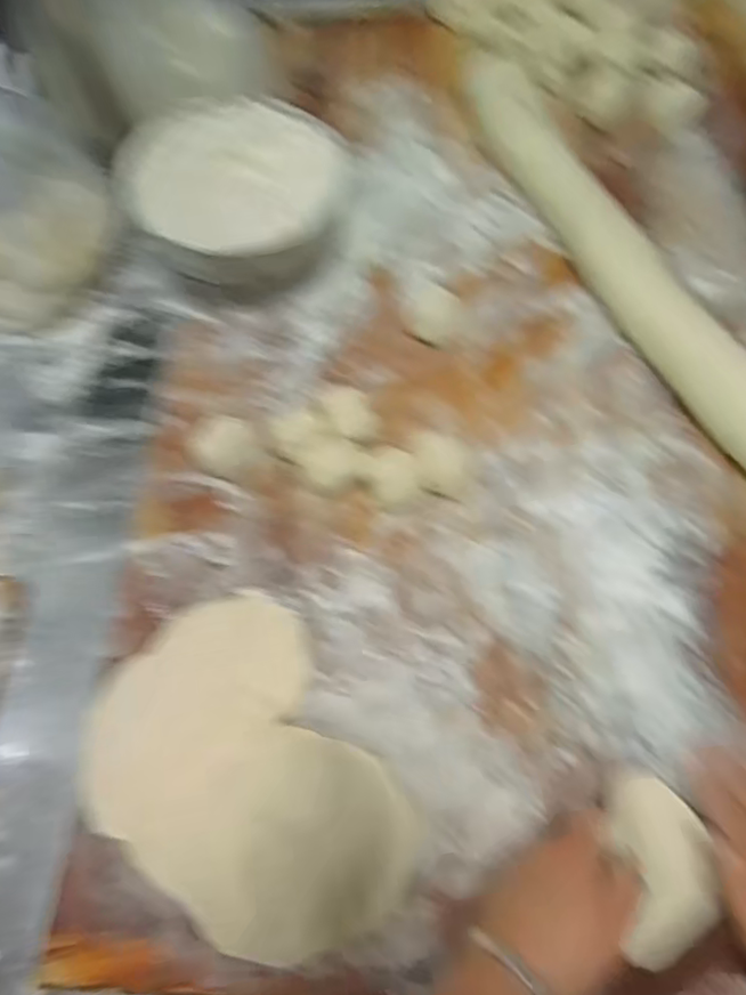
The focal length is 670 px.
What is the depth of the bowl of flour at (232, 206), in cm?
64.5
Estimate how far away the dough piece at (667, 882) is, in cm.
43.3
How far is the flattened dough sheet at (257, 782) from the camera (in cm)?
46.2
